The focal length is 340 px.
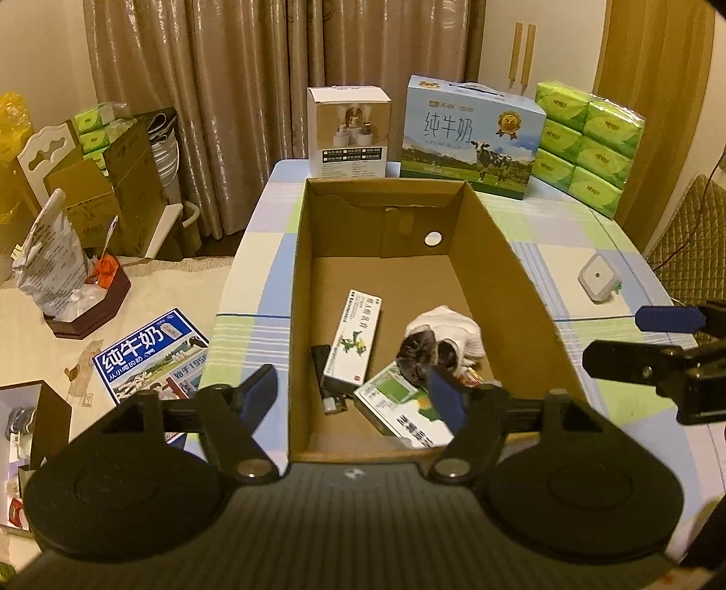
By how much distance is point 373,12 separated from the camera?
3.423 feet

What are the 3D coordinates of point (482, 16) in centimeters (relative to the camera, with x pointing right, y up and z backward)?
(54.2, 115.3, -100.9)

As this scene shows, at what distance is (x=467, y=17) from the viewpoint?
1.022 metres

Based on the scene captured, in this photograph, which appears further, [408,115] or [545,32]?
[545,32]

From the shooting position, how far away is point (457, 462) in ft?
0.202

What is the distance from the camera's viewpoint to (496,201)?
2.074 ft

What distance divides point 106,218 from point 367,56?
3.880 ft

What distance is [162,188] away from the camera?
3.953ft

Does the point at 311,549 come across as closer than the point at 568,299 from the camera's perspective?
Yes

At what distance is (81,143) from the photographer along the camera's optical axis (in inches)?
34.84

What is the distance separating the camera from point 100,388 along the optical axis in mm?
589

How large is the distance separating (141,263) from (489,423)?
3.519 ft

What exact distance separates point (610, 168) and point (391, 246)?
1.835 feet

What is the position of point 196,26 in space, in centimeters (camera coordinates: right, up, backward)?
(-66.9, 111.1, -99.2)

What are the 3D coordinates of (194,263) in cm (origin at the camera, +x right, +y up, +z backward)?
(-44.9, 7.0, -88.1)

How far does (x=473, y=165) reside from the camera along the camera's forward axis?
2.022 ft

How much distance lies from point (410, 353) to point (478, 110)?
483mm

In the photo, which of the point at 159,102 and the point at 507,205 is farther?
the point at 159,102

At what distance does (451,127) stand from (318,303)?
42.2 cm

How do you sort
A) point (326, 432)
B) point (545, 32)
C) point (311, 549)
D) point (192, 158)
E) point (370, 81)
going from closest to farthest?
point (311, 549)
point (326, 432)
point (545, 32)
point (370, 81)
point (192, 158)

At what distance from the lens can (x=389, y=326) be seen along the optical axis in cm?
40.6

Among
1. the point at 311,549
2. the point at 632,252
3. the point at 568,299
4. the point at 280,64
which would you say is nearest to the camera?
the point at 311,549

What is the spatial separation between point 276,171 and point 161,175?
85.3 centimetres
